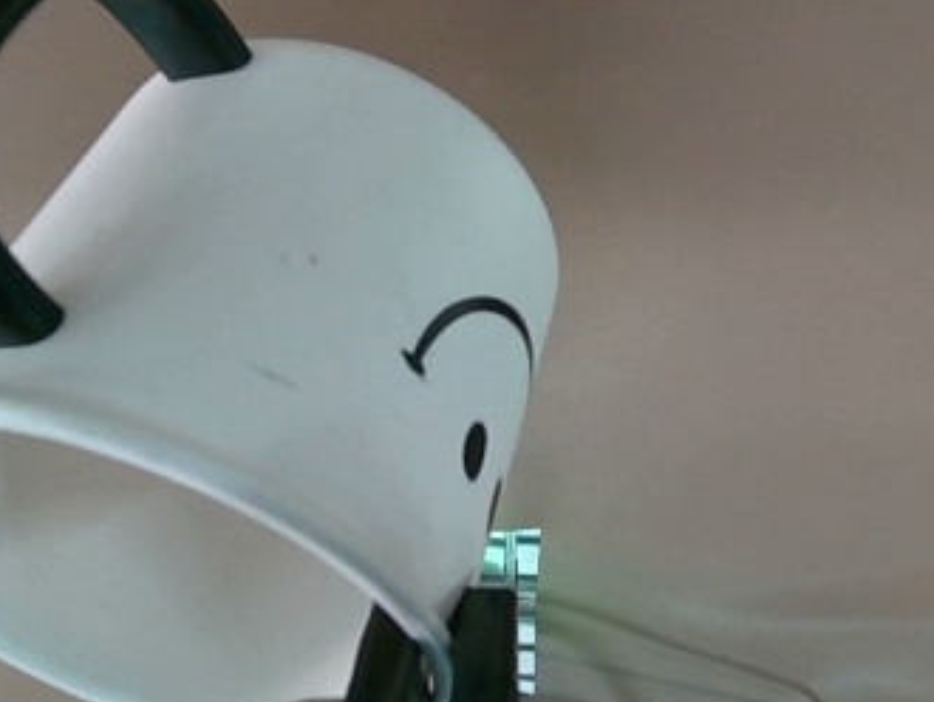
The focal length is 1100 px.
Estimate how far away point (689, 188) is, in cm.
46.5
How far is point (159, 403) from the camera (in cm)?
12.5
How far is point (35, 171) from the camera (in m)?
0.474
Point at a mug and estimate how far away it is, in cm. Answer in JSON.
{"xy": [208, 423], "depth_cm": 12.6}
